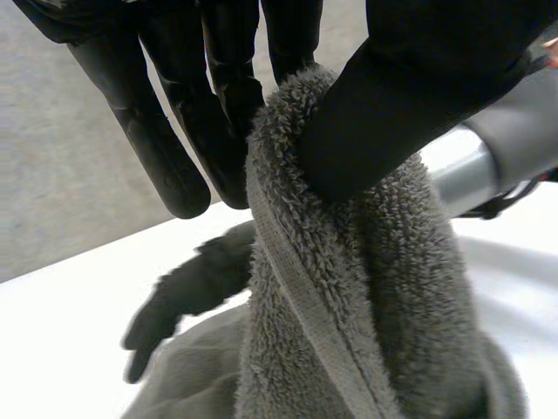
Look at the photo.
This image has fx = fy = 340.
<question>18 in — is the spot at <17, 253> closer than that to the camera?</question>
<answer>No.</answer>
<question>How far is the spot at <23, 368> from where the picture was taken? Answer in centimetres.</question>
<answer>42.2 cm from the camera.</answer>
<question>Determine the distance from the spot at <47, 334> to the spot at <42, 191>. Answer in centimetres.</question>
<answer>That's roughly 32.9 cm.</answer>
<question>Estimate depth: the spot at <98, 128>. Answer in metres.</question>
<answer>Somewhere near 0.715 m.</answer>
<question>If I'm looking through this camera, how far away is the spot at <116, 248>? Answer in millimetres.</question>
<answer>737 mm from the camera.</answer>
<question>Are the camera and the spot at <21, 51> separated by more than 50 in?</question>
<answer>No.</answer>
